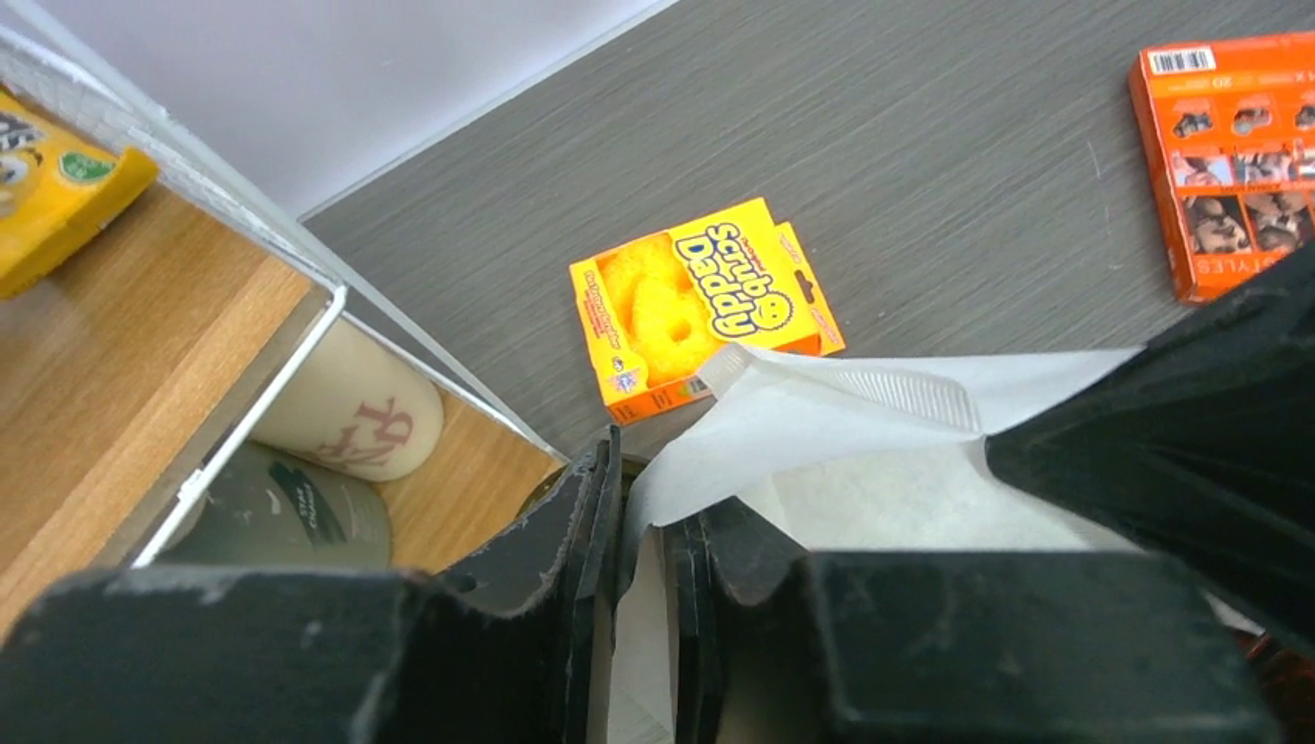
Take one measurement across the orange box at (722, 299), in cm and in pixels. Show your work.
Real span ≈ 15.9 cm
Edges: (588, 347), (810, 269)
Apparent span = √((810 - 588)² + (347 - 269)²) = 235 px
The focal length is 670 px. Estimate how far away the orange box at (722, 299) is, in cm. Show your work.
Depth = focal length × real span / apparent span = 670 × 15.9 / 235 = 45.3 cm
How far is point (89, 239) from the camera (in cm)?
21.4
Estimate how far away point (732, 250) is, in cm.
41.8
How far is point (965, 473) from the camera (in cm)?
15.4
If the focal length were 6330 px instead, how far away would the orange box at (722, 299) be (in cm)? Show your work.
Depth = focal length × real span / apparent span = 6330 × 15.9 / 235 = 428.3 cm
